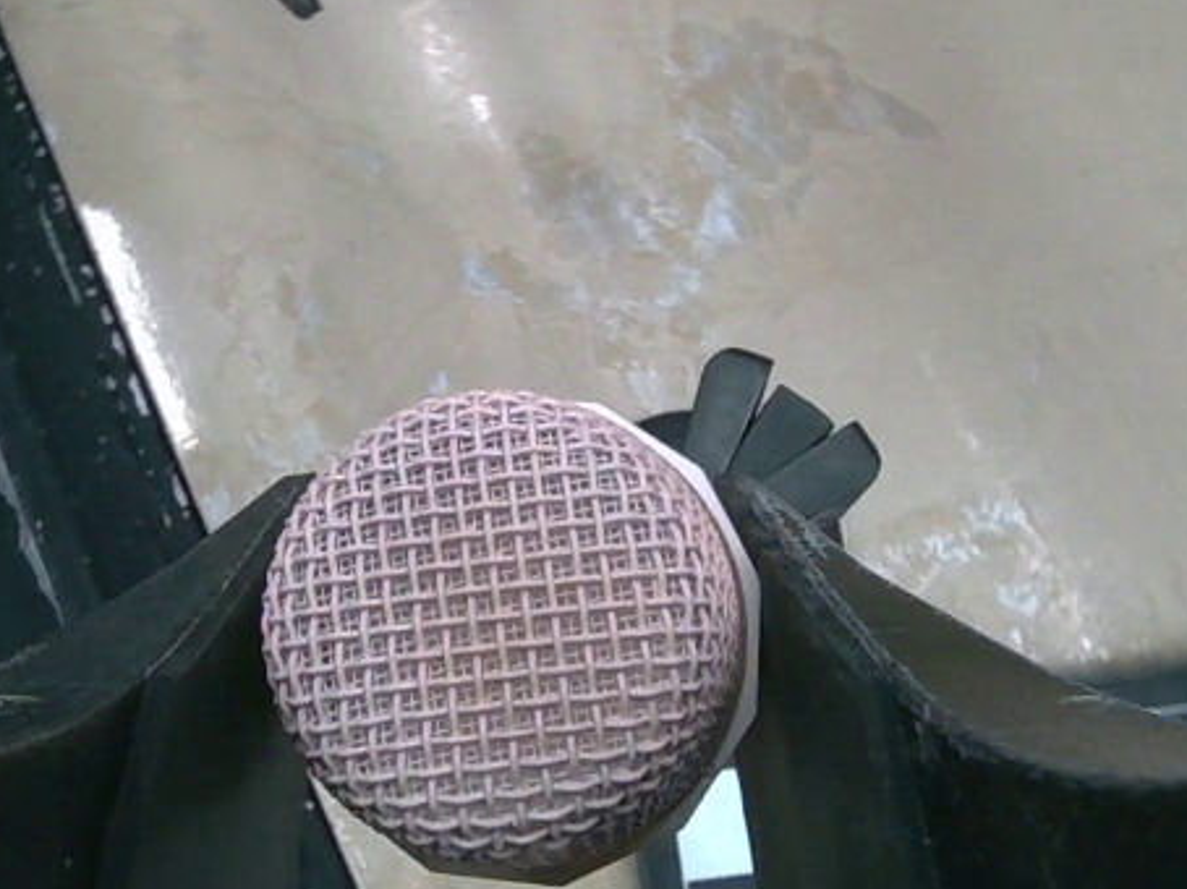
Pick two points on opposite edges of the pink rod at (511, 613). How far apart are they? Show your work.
Physical size: about 4.6 cm
Endpoints: (501, 880), (520, 392)
Size in the image = sqrt((520 - 501)^2 + (880 - 392)^2) = 488 px
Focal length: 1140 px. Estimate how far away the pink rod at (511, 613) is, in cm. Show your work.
Distance from the camera = focal length * physical size / size in the image = 1140 * 4.6 / 488 = 10.7 cm
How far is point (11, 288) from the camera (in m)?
0.470
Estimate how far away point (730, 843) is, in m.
0.404
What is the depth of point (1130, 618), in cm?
43.2
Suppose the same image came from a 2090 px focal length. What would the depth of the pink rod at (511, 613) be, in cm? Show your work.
Distance from the camera = focal length * physical size / size in the image = 2090 * 4.6 / 488 = 19.7 cm
